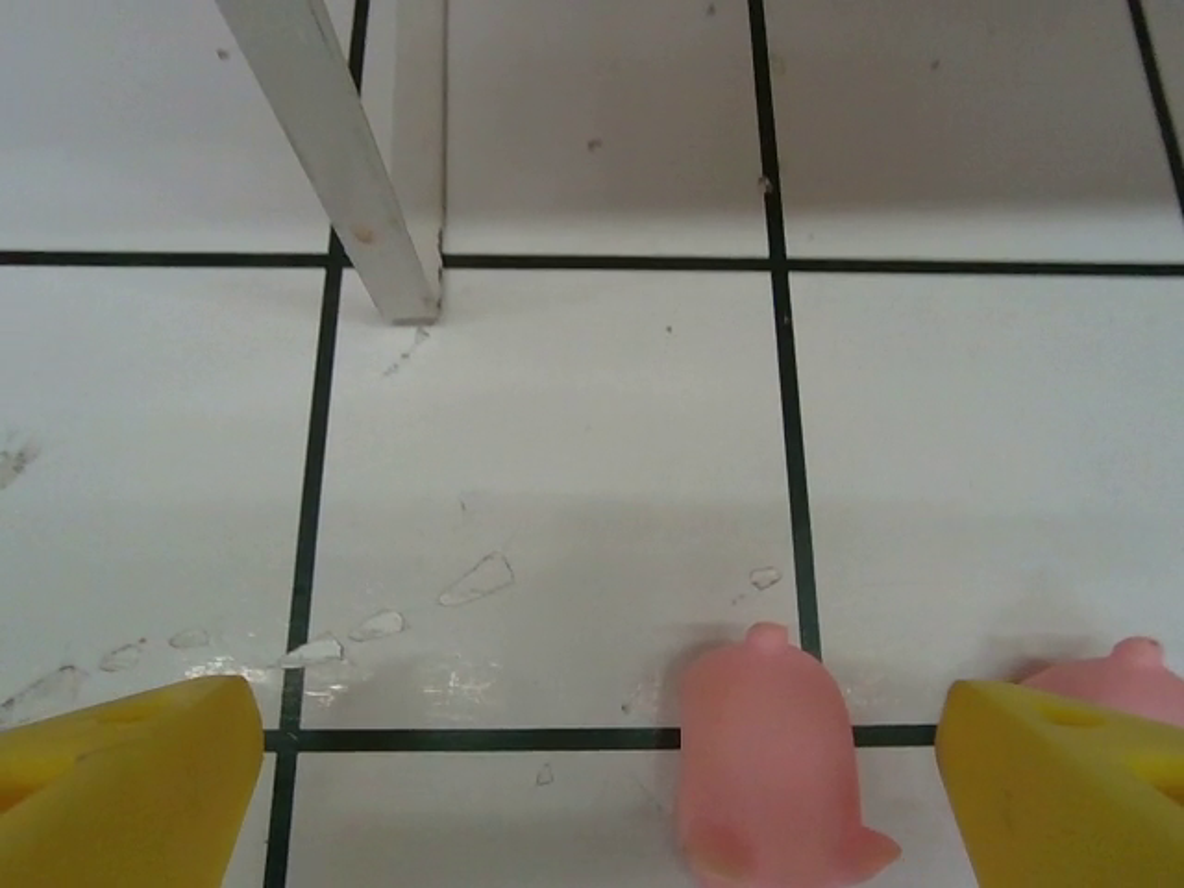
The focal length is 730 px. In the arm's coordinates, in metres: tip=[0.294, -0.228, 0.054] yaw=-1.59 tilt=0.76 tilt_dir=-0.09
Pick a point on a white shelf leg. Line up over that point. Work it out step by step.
White shelf leg: pixel (343, 167)
Going straight down, the gripper lands at: (581, 699)
Gap right in the picture ≈ -0.038 m
Gap up in the picture ≈ 0.077 m
Picture right, in the arm's axes = (cos(yaw), sin(yaw)) = (cos(-1.59), sin(-1.59)) = (-0.019, -1.000)
Picture up, in the arm's axes = (-sin(yaw), cos(yaw)) = (1.000, -0.019)
Move = gap right * picture right + gap up * picture up = -0.038 * (-0.019, -1.000) + 0.077 * (1.000, -0.019) = (0.078, 0.037) m
New position = tip + move = (0.294, -0.228) + (0.078, 0.037) = (0.372, -0.191) m
Distance to move = sqrt(0.078^2 + 0.037^2) = 0.086 m
Already lined up (within 0.02 m)? 0.086 >= 0.02, so no
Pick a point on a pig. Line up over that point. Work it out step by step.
Pig: pixel (768, 763)
Going straight down, the gripper lands at: (581, 699)
Gap right in the picture ≈ 0.028 m
Gap up in the picture ≈ -0.008 m
Picture right, in the arm's axes = (cos(yaw), sin(yaw)) = (cos(-1.59), sin(-1.59)) = (-0.019, -1.000)
Picture up, in the arm's axes = (-sin(yaw), cos(yaw)) = (1.000, -0.019)
Move = gap right * picture right + gap up * picture up = 0.028 * (-0.019, -1.000) + (-0.008) * (1.000, -0.019) = (-0.009, -0.028) m
New position = tip + move = (0.294, -0.228) + (-0.009, -0.028) = (0.285, -0.256) m
Distance to move = sqrt((-0.009)^2 + (-0.028)^2) = 0.029 m
Already lined up (within 0.02 m)? 0.029 >= 0.02, so no
